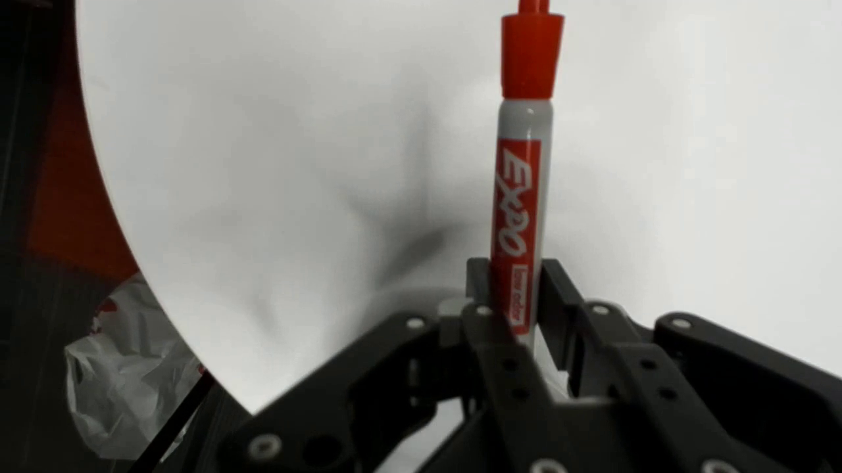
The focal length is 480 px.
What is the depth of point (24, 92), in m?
0.949
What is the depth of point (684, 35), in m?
0.263
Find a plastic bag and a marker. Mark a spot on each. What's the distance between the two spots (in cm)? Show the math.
Plastic bag: pixel (133, 363), depth ≈ 83.2 cm
Marker: pixel (533, 27), depth ≈ 12.9 cm
Offset across the image ≈ 59.8 cm
Depth offset = 83.2 − 12.9 = 70.3 cm
Straight-line distance = √(offset across the image² + depth offset²) = √(59.8² + 70.3²) = 92.3 cm
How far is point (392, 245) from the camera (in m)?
0.292
